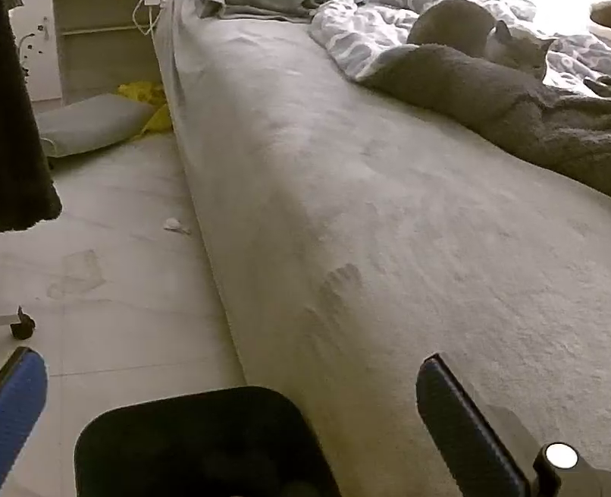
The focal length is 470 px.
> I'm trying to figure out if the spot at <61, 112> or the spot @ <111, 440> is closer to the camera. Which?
The spot @ <111, 440>
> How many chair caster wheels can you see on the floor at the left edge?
Just one
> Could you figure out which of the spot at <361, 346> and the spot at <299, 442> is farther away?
The spot at <299, 442>
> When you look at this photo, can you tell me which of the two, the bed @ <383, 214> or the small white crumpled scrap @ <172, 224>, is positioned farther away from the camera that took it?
The small white crumpled scrap
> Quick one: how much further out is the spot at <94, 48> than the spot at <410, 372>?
128.8 centimetres
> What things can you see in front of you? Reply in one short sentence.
I can see a bed with a grey cover, a grey cat, a patterned blanket, a grey cushion and yellow cloth on the floor, and a small white scrap.
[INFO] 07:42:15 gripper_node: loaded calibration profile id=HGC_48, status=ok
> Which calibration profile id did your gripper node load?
HGC_48
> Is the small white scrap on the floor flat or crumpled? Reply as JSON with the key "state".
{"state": "crumpled"}
